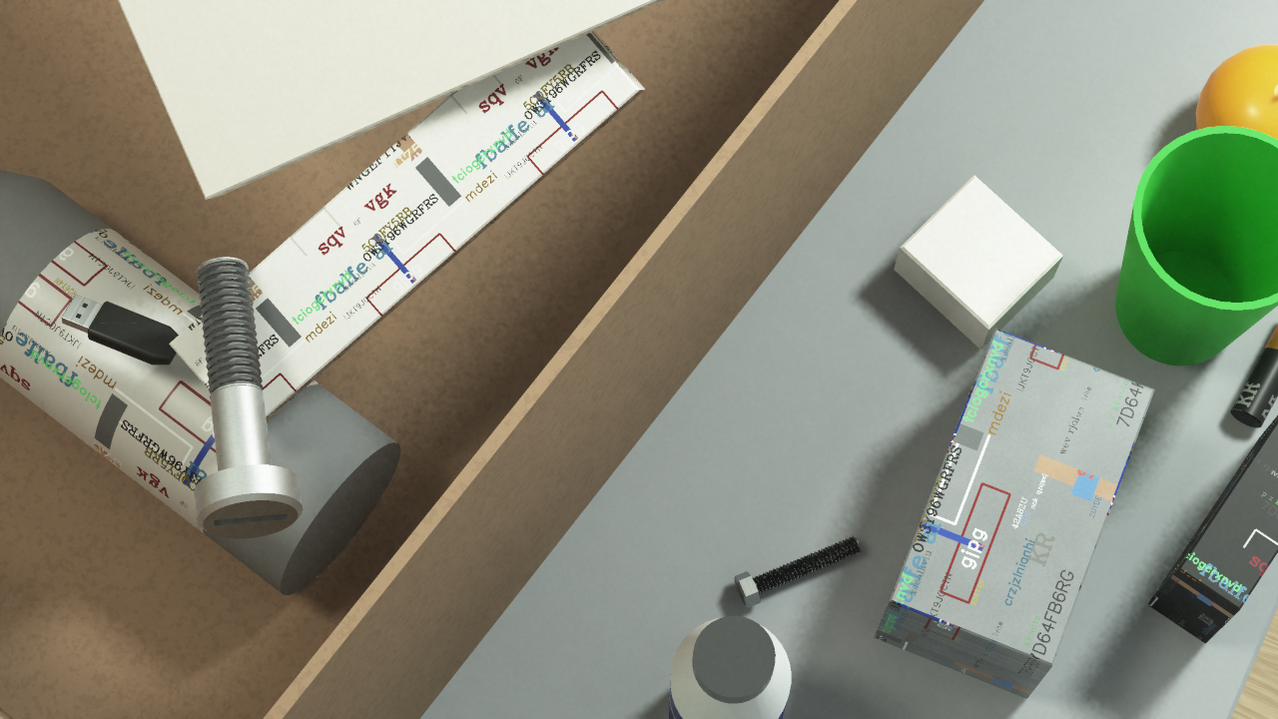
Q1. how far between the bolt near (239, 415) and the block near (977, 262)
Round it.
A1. About 33 cm

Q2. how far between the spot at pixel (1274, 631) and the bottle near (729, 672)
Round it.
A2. About 112 cm

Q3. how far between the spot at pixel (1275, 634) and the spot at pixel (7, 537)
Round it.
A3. About 115 cm

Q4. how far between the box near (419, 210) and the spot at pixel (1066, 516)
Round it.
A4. About 28 cm

